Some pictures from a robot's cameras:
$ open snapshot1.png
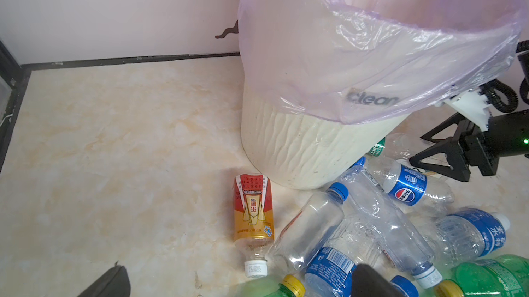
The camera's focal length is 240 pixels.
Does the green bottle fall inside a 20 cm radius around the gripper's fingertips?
No.
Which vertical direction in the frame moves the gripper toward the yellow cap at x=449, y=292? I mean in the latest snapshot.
Down.
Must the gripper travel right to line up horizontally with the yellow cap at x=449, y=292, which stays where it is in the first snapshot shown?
Yes.
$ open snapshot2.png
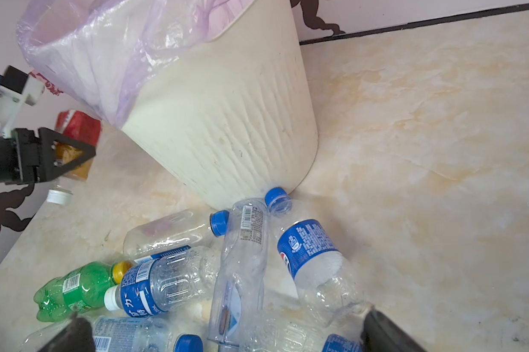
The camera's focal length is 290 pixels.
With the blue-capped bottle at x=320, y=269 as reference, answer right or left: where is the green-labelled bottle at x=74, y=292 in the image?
Left.
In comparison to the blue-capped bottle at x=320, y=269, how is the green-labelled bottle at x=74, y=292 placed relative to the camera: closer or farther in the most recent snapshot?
Farther.
